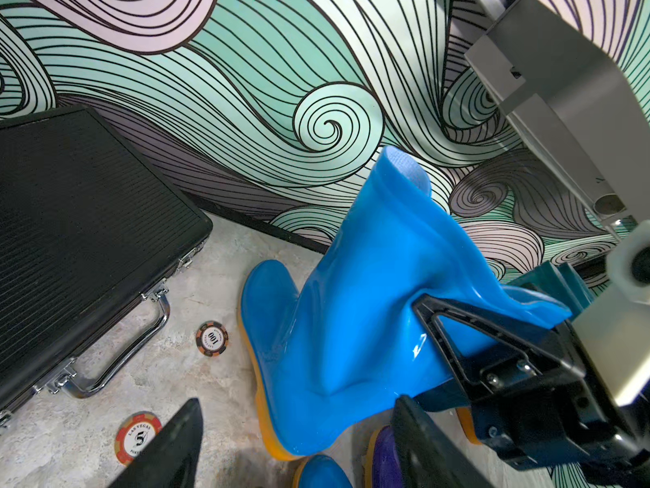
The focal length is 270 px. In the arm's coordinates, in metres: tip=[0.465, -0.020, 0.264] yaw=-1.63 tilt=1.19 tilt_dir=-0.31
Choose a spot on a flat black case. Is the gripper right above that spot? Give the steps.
Flat black case: pixel (41, 236)
Where the gripper would land: (164, 447)
Error right in the image: about -0.153 m
Error up in the image: about 0.138 m
Image right, in the arm's axes = (cos(yaw), sin(yaw)) = (cos(-1.63), sin(-1.63)) = (-0.059, -0.998)
Image up, in the arm's axes = (-sin(yaw), cos(yaw)) = (0.998, -0.059)
Move = error right * image right + error up * image up = -0.153 * (-0.059, -0.998) + 0.138 * (0.998, -0.059) = (0.147, 0.145) m
Target = tip + move = (0.465, -0.020) + (0.147, 0.145) = (0.612, 0.125) m
Distance to move = sqrt(0.147^2 + 0.145^2) = 0.206 m
Lined up (within 0.02 m)? 0.206 >= 0.02, so no
